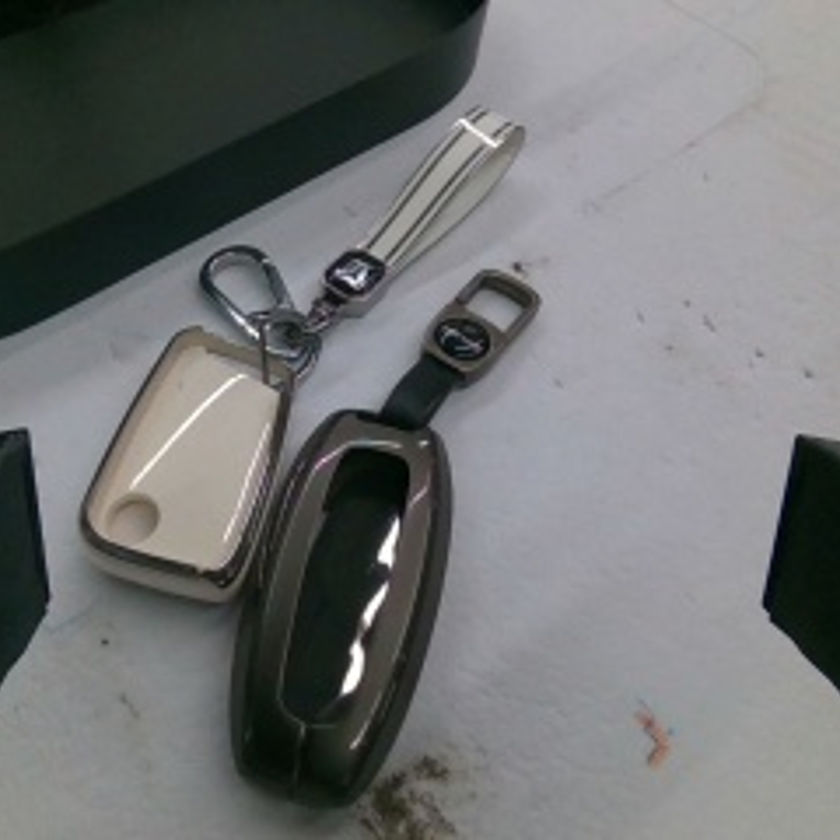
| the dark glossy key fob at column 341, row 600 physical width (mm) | 38 |
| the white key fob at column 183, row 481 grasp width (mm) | 38 |
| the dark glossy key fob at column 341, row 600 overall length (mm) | 84 |
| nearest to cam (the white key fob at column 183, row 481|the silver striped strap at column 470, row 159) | white key fob |
